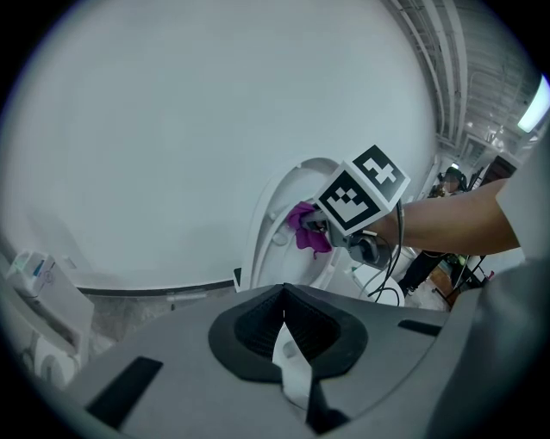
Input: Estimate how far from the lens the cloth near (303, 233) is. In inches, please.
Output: It's about 10.8 in away.
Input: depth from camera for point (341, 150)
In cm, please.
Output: About 69.5 cm.
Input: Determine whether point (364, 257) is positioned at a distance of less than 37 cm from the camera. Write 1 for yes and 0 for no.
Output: 1
